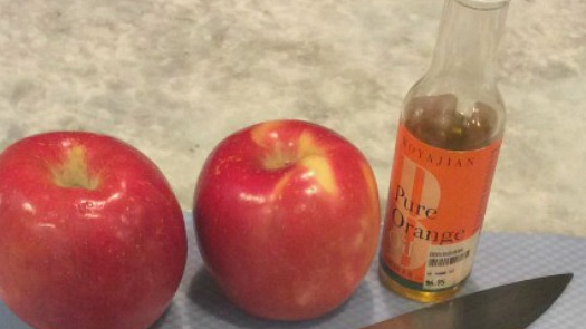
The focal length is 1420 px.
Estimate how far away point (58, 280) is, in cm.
55.8
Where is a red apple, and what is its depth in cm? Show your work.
Position in the image: (80, 236)
Endpoints: (0, 154), (159, 317)
Size in the image = sqrt((159 - 0)^2 + (317 - 154)^2) = 228 px
Real size ≈ 9.0 cm
Distance from the camera = focal length * real size / size in the image = 1420 * 9.0 / 228 = 56.1 cm
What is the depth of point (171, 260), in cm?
58.2
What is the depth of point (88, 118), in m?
0.759
